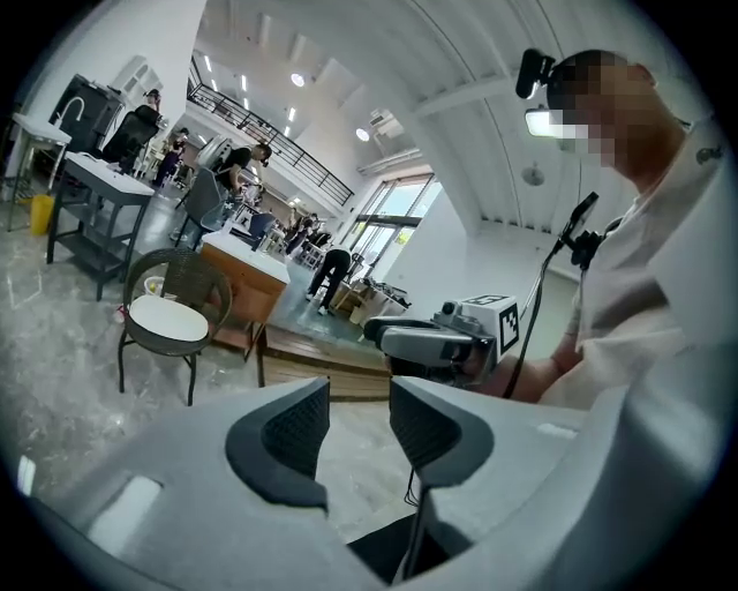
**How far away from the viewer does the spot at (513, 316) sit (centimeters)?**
17.6 centimeters

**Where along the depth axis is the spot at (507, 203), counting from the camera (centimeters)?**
172.2 centimeters

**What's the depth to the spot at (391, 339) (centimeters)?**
14.4 centimeters

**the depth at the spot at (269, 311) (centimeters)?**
112.2 centimeters

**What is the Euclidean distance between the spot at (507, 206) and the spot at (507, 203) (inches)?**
1.8 inches

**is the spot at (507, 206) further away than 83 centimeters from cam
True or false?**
true

